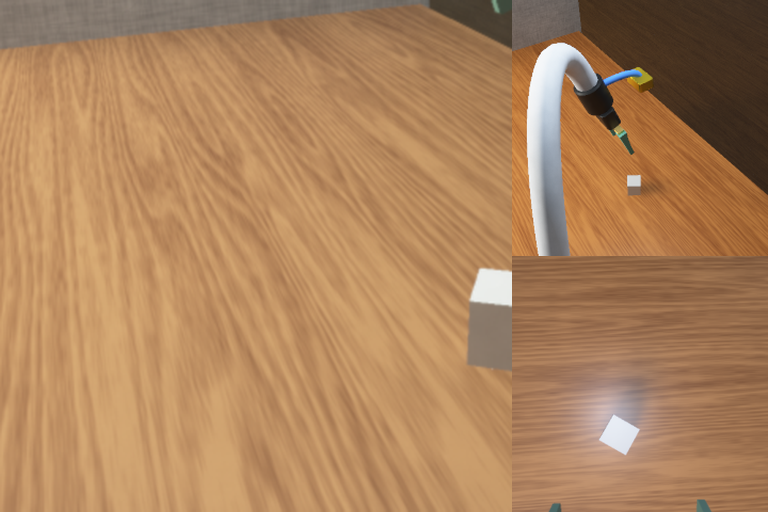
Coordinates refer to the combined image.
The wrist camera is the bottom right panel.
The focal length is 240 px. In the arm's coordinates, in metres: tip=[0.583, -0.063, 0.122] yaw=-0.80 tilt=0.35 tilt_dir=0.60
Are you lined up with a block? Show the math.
Block: pixel (619, 434)
Spot straight below the gripper: (618, 452)
Gap right in the picture ≈ 0.002 m
Gap up in the picture ≈ 0.026 m
Picture right, in the arm's axes = (cos(yaw), sin(yaw)) = (cos(-0.80), sin(-0.80)) = (0.697, -0.717)
Picture up, in the arm's axes = (-sin(yaw), cos(yaw)) = (0.717, 0.697)
Move = gap right × picture right + gap up × picture up = 0.002 × (0.697, -0.717) + 0.026 × (0.717, 0.697) = (0.020, 0.017) m
New position = tip + move = (0.583, -0.063) + (0.020, 0.017) = (0.603, -0.046) m
Distance to move = √(0.020² + 0.017²) = 0.026 m
Lined up (within 0.02 m)? 0.026 ≥ 0.02, so no
